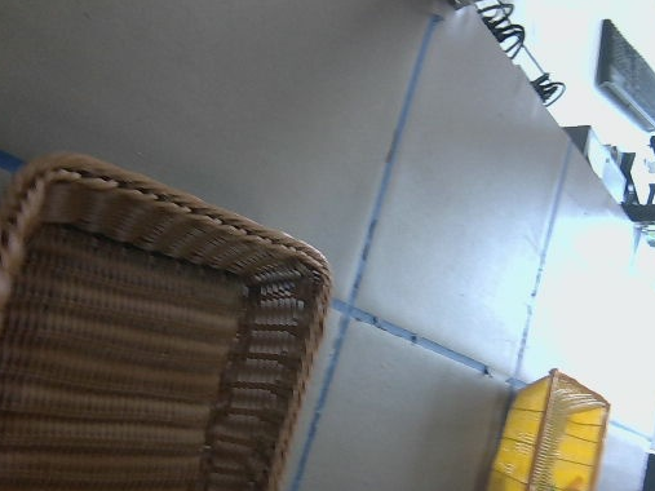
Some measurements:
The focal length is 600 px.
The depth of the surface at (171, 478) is 45.6 cm.
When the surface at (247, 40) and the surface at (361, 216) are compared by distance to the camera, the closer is the surface at (247, 40).
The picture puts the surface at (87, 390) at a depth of 41.0 cm.
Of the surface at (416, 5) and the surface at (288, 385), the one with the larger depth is the surface at (416, 5).
